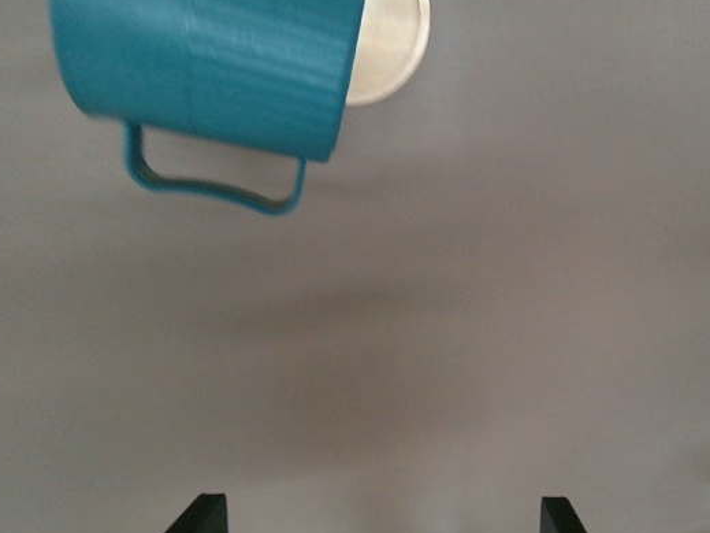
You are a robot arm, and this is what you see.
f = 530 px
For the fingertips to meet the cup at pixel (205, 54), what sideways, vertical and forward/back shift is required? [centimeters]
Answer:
left 9.6cm, up 17.7cm, forward 11.2cm
